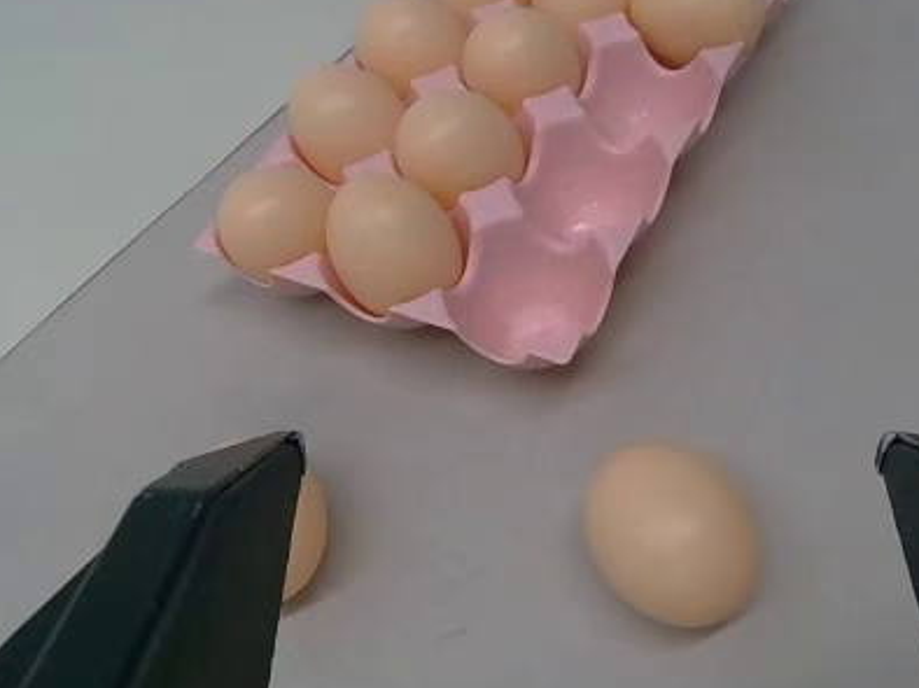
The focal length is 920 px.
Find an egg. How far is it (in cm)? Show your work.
Pixel: (672, 530)
Edge pixels: (585, 507), (758, 564)
Span in the image = sqrt((758 - 585)^2 + (564 - 507)^2) = 182 px
True span: about 4.3 cm
Depth = focal length * true span / span in the image = 920 * 4.3 / 182 = 21.7 cm
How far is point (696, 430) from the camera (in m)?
0.26
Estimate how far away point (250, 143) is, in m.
0.38
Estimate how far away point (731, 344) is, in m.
0.28
